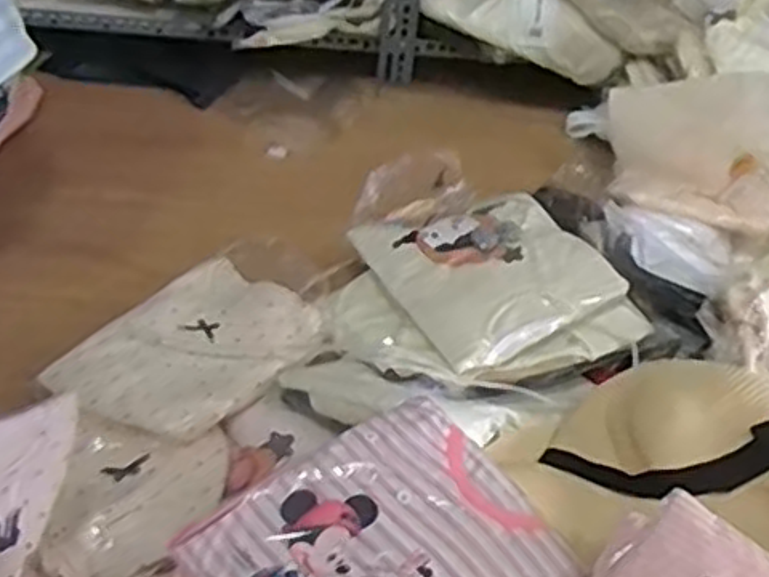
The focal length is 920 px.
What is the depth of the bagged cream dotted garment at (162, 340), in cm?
98.6
